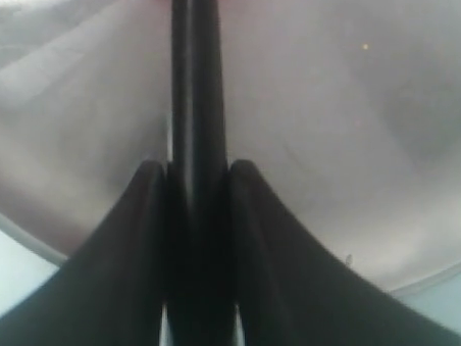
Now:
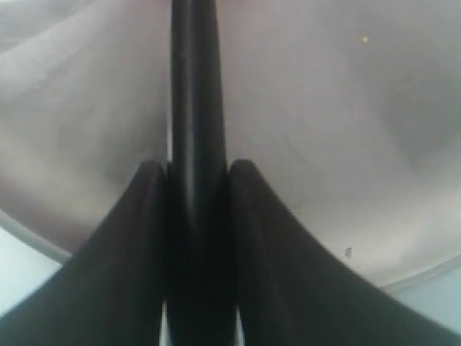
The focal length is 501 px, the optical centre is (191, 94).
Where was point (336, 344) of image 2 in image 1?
on the gripper
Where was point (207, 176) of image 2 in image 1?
on the gripper
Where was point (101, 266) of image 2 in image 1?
on the gripper
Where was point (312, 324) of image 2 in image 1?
on the gripper
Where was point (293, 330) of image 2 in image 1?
on the gripper
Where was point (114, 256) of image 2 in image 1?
on the gripper
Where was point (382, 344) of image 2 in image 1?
on the gripper
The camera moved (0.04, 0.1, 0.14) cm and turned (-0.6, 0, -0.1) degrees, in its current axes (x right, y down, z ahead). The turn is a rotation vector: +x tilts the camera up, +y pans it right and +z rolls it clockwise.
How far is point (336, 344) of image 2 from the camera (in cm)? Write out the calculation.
Match in image 1: it moves with the camera, so can't triangulate
Depth ≈ 5.4 cm
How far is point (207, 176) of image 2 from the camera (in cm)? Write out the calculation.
Match in image 1: it moves with the camera, so can't triangulate
Depth ≈ 10.9 cm
